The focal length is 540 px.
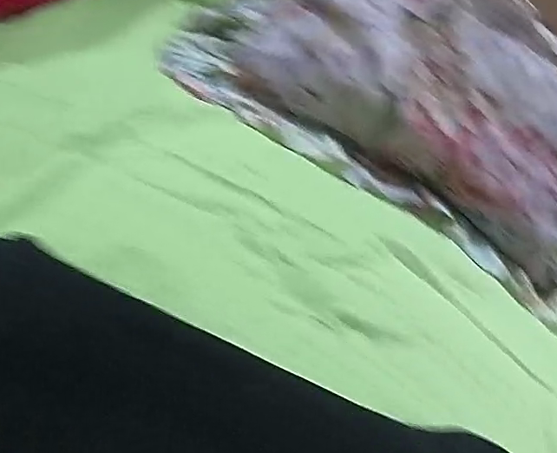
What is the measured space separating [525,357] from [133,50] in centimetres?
39.4

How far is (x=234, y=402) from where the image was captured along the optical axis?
7.28 inches

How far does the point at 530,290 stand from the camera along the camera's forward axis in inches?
17.40

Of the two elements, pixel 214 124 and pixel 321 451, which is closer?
pixel 321 451

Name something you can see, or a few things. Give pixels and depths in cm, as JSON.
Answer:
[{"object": "floral pillow", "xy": [423, 109], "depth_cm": 41.7}, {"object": "pants", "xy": [198, 448], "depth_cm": 17.1}]

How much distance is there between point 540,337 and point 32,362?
0.404 metres

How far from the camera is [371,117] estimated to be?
421 millimetres

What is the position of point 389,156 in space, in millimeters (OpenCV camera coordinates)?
(91, -60, 437)

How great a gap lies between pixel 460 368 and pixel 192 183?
20.5cm

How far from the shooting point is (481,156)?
0.420m

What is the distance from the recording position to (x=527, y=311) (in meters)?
0.427

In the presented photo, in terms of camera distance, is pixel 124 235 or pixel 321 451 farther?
pixel 124 235

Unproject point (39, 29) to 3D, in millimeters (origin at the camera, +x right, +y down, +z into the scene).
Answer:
(-177, -163, 366)

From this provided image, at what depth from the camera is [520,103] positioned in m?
0.424

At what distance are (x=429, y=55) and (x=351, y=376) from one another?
0.942 feet

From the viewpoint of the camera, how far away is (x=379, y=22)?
0.423 meters

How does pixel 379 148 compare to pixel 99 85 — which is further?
pixel 379 148

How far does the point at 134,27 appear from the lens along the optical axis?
427 millimetres
